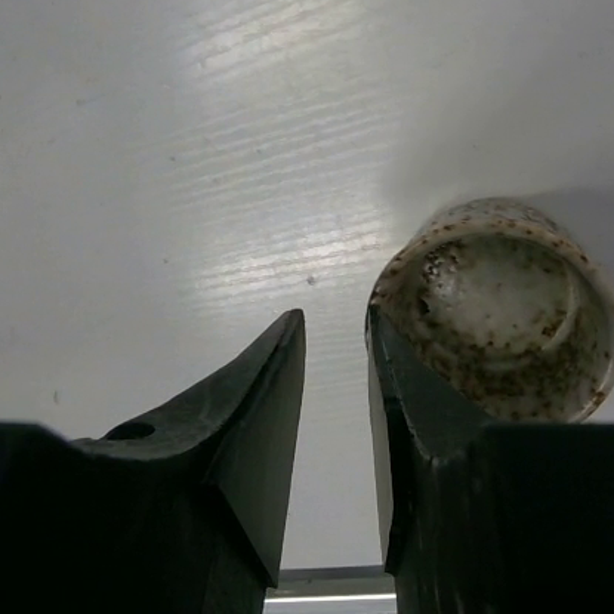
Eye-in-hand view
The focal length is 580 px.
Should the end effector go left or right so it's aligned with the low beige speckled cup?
Right.
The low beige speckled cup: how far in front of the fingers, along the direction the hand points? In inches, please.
Roughly 1.2 inches.
